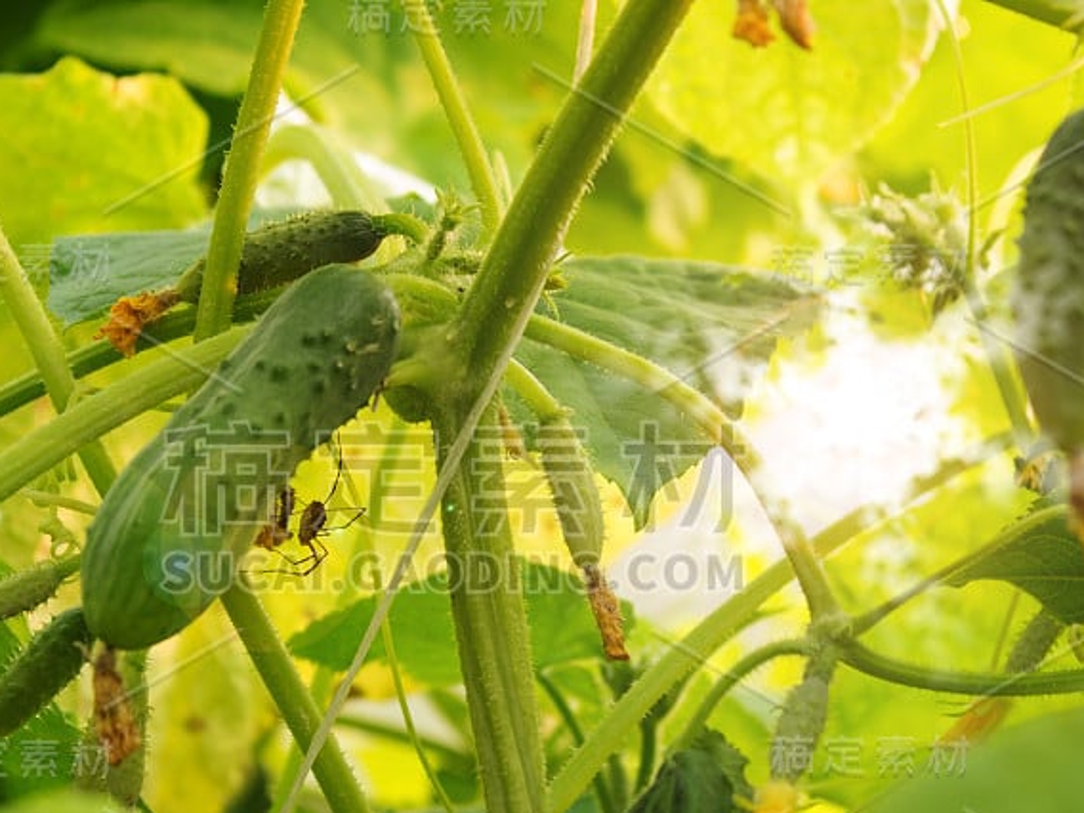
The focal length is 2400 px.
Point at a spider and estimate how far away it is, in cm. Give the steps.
Position in the image: (306, 525)
Opposite edges: (268, 571), (344, 462)
Span in pixels = √((344 - 268)² + (571 - 462)²) = 133 px
Actual span ≈ 3.0 cm
Depth = focal length · actual span / span in pixels = 2400 · 3.0 / 133 = 54.1 cm
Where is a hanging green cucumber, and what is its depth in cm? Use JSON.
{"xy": [1079, 294], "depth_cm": 39.7}
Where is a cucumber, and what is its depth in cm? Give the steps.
Position in the image: (233, 457)
Opposite edges: (92, 632), (375, 277)
Span in pixels = √((375 - 92)² + (632 - 277)²) = 454 px
Actual span ≈ 8.7 cm
Depth = focal length · actual span / span in pixels = 2400 · 8.7 / 454 = 46.0 cm
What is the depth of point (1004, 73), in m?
0.728
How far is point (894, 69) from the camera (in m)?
0.640
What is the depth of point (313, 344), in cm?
47.3
